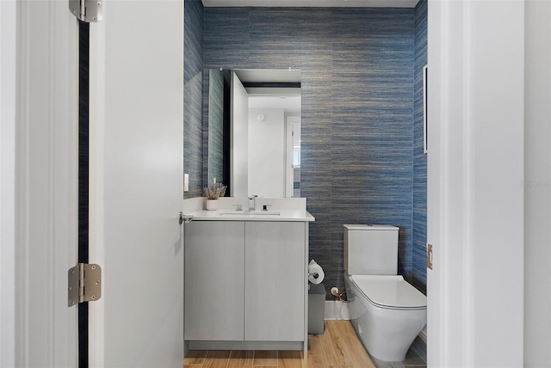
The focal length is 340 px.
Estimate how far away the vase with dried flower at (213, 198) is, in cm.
258.8
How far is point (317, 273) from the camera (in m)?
2.402
